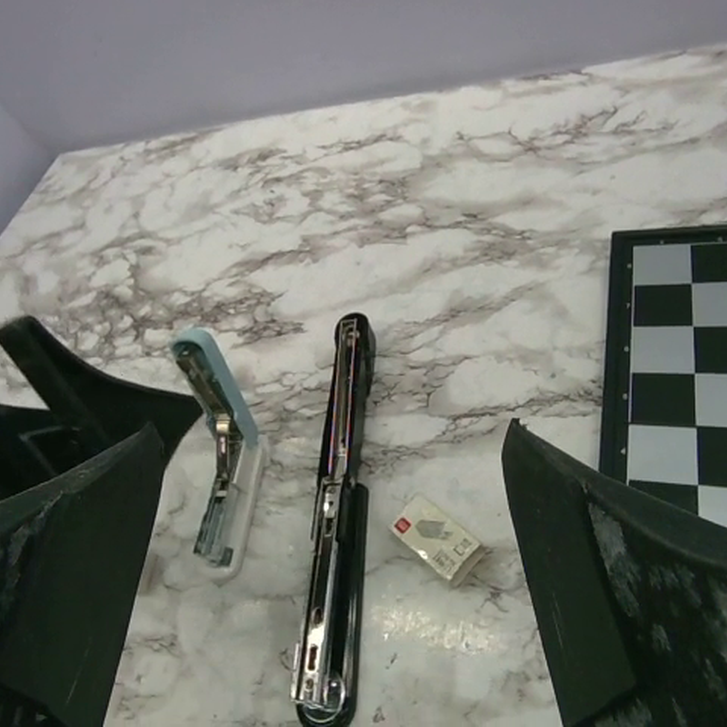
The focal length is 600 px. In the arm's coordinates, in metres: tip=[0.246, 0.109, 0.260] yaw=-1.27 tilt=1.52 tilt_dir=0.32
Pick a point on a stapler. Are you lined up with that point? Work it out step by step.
Stapler: pixel (241, 447)
Spot straight below the gripper: (496, 646)
Offset right in the image ≈ -0.162 m
Offset up in the image ≈ 0.143 m
Image right, in the arm's axes = (cos(yaw), sin(yaw)) = (cos(-1.27), sin(-1.27)) = (0.296, -0.955)
Image up, in the arm's axes = (-sin(yaw), cos(yaw)) = (0.955, 0.296)
Move = offset right × image right + offset up × image up = -0.162 × (0.296, -0.955) + 0.143 × (0.955, 0.296) = (0.089, 0.197) m
Goal = tip + move = (0.246, 0.109) + (0.089, 0.197) = (0.335, 0.306) m
Distance to move = √(0.089² + 0.197²) = 0.216 m
Lined up (within 0.02 m)? 0.216 ≥ 0.02, so no
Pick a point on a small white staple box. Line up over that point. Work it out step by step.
Small white staple box: pixel (444, 544)
Spot straight below the gripper: (496, 646)
Offset right in the image ≈ -0.020 m
Offset up in the image ≈ 0.056 m
Image right, in the arm's axes = (cos(yaw), sin(yaw)) = (cos(-1.27), sin(-1.27)) = (0.296, -0.955)
Image up, in the arm's axes = (-sin(yaw), cos(yaw)) = (0.955, 0.296)
Move = offset right × image right + offset up × image up = -0.020 × (0.296, -0.955) + 0.056 × (0.955, 0.296) = (0.048, 0.036) m
Goal = tip + move = (0.246, 0.109) + (0.048, 0.036) = (0.294, 0.145) m
Distance to move = √(0.048² + 0.036²) = 0.060 m
Lined up before moving (within 0.02 m)? 0.060 ≥ 0.02, so no
